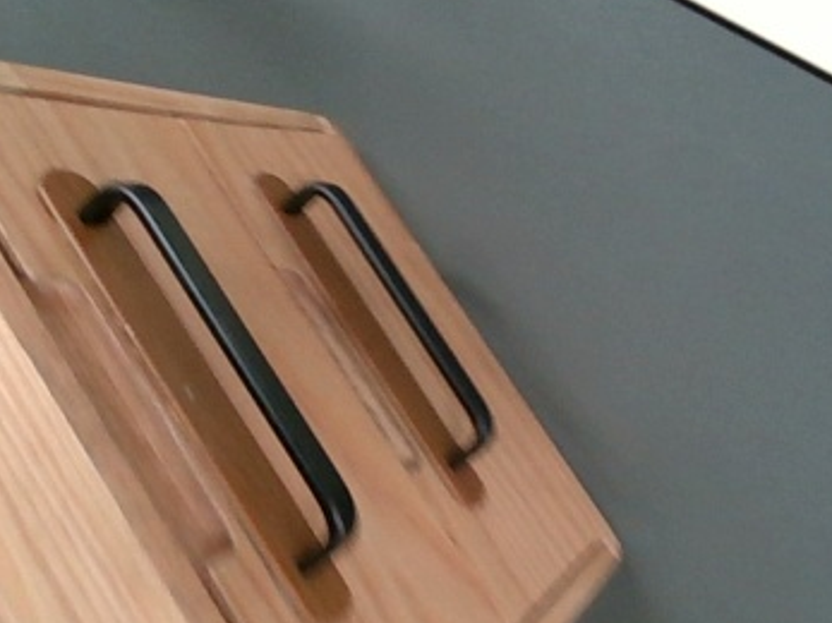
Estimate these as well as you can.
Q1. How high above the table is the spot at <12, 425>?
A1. 338 millimetres

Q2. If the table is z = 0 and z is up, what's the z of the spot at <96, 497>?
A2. 338 millimetres

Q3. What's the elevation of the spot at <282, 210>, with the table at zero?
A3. 138 millimetres

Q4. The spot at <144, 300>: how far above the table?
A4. 275 millimetres

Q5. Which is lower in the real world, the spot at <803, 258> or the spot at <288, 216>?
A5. the spot at <803, 258>

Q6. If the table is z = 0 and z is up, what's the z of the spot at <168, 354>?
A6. 280 millimetres

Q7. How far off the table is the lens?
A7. 537 millimetres

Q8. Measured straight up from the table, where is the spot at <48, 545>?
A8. 339 millimetres

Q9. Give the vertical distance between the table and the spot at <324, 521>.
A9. 252 millimetres

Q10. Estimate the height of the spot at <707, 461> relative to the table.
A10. 0 millimetres

